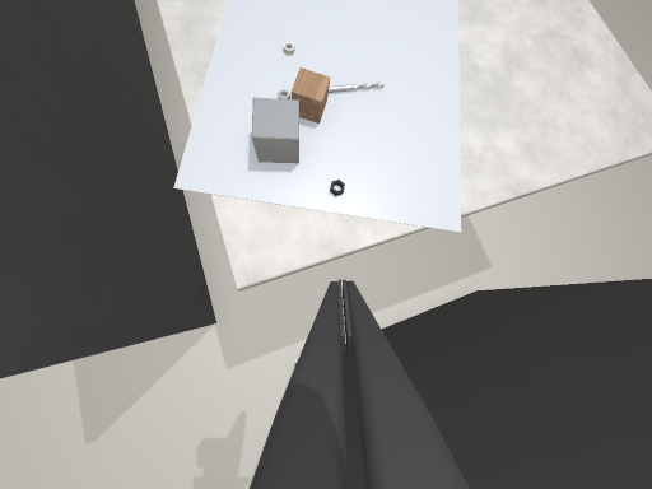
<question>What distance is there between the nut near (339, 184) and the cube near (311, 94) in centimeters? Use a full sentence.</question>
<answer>Measured in 3D, the distance from the nut near (339, 184) to the cube near (311, 94) is 13 centimetres.</answer>
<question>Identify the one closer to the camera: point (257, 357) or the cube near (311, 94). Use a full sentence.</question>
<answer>Comparing point (257, 357) and the cube near (311, 94), the smaller distance from the camera belongs to the cube near (311, 94).</answer>
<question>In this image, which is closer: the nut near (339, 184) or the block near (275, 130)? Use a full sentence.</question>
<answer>Between the block near (275, 130) and the nut near (339, 184), the nearer to the camera turns out to be the block.</answer>
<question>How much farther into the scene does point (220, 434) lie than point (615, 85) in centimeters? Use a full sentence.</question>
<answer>The depth of point (220, 434) exceeds that of point (615, 85) by 42 centimetres.</answer>
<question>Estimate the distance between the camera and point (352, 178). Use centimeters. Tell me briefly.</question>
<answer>The z-distance from the camera to point (352, 178) is 37 centimetres.</answer>
